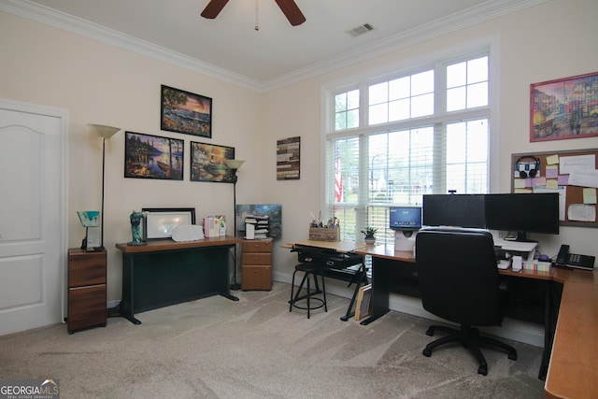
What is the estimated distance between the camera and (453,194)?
3014mm

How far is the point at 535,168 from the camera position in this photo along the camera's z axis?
9.12 ft

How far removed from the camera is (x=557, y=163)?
2.69 metres

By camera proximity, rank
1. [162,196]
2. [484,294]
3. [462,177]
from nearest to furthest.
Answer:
[484,294] < [462,177] < [162,196]

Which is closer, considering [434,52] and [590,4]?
[590,4]

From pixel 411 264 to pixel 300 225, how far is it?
5.70ft

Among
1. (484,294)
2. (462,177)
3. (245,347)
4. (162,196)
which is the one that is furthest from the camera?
(162,196)

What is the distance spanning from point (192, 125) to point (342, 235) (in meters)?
2.57

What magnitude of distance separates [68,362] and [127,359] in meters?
0.43

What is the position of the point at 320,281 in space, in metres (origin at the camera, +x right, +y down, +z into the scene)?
(0.30, 1.19, 4.47)

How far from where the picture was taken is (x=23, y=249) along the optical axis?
304 centimetres

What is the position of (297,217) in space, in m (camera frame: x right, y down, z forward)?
(-0.02, 0.27, 4.68)

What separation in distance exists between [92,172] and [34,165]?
0.50 meters

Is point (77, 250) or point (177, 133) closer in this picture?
point (77, 250)

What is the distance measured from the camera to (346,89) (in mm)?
4285

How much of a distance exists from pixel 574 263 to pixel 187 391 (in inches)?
119

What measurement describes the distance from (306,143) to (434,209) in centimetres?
214

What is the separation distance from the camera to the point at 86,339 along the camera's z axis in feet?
9.24

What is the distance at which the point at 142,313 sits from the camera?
3508 mm

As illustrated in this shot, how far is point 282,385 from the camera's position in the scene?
7.11 ft

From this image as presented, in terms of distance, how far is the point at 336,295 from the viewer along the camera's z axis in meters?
4.18

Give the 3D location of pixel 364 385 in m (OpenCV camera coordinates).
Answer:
(0.46, 1.30, 2.17)

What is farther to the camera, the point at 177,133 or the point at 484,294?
the point at 177,133
